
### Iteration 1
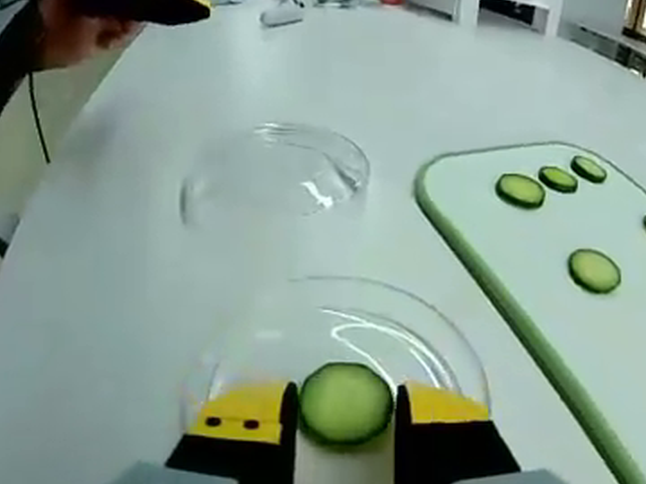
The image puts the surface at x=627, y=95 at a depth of 47.8 centimetres.
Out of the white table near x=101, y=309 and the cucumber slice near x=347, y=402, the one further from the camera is the white table.

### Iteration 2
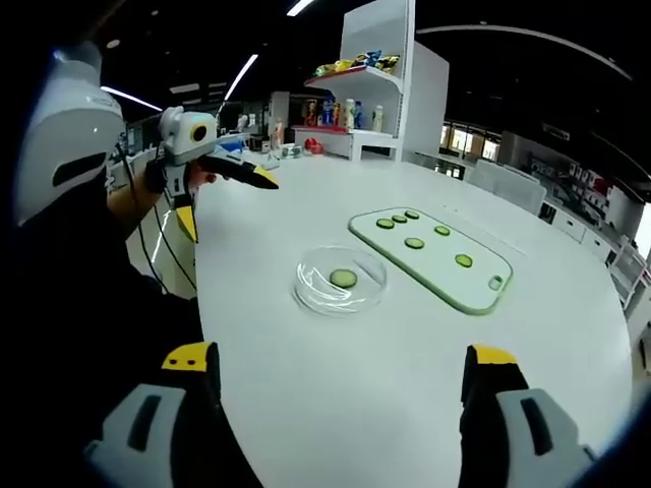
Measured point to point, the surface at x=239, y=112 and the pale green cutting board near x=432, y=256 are 690.6 centimetres apart.
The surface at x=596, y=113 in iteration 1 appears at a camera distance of 36.9 centimetres.
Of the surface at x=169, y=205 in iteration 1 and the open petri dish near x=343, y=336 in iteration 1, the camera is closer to the open petri dish near x=343, y=336 in iteration 1.
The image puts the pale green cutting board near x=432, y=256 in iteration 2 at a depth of 30.9 centimetres.
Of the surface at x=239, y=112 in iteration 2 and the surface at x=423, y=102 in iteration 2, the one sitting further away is the surface at x=239, y=112 in iteration 2.
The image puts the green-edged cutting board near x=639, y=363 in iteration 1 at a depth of 12.3 centimetres.
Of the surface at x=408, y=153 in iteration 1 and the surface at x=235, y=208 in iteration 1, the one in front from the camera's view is the surface at x=235, y=208 in iteration 1.
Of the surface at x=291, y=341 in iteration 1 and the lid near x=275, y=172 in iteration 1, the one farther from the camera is the lid near x=275, y=172 in iteration 1.
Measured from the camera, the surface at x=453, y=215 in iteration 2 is 49.7 centimetres away.
